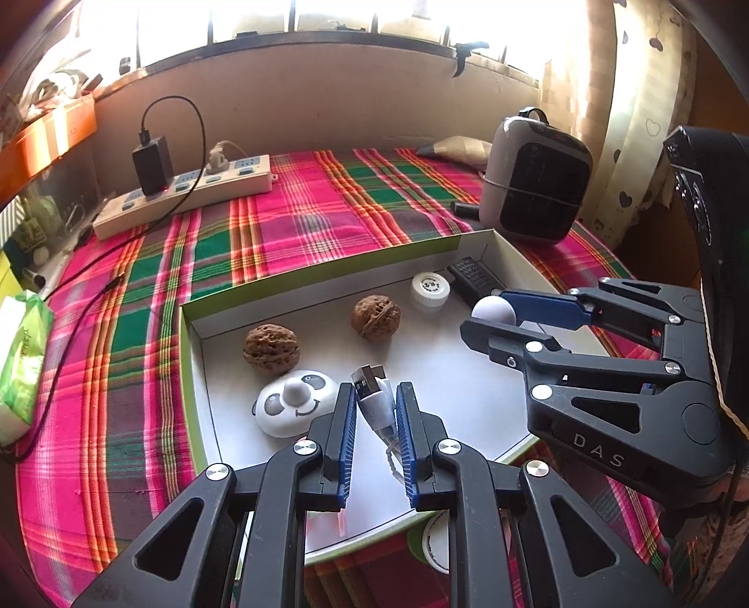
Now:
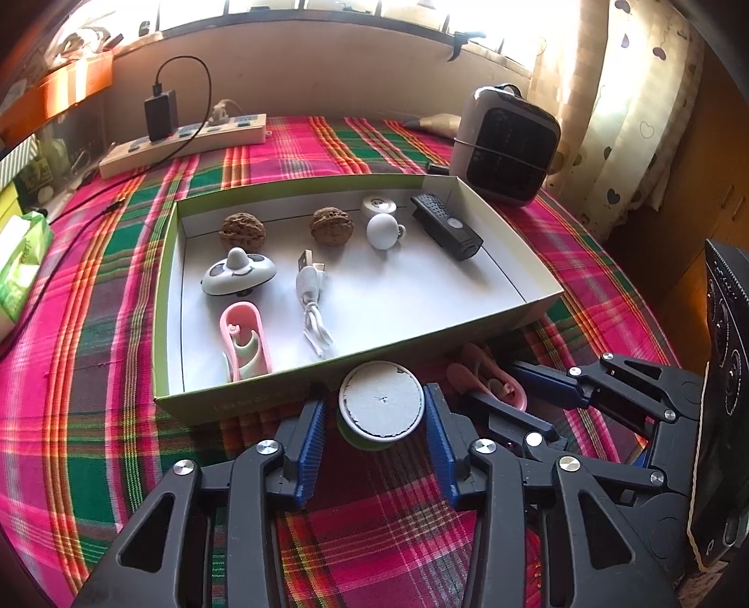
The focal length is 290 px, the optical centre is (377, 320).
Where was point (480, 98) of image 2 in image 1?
[510, 131]
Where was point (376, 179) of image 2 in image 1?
[412, 248]
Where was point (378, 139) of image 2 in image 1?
[395, 175]
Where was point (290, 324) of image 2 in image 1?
hidden
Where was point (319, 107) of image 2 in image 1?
[324, 139]
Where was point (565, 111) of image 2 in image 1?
[583, 126]
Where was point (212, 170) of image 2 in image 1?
[218, 234]
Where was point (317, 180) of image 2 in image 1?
[347, 257]
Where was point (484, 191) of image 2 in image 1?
[518, 235]
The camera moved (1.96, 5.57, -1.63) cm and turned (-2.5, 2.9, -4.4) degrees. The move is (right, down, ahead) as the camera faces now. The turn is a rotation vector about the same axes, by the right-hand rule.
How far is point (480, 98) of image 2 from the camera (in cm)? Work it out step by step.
Same point in image 1: (510, 131)
Lens distortion: too large to triangulate
Depth: about 21.6 cm
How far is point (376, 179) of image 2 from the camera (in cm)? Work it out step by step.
Same point in image 1: (412, 248)
Lens distortion: too large to triangulate
Depth: about 21.2 cm
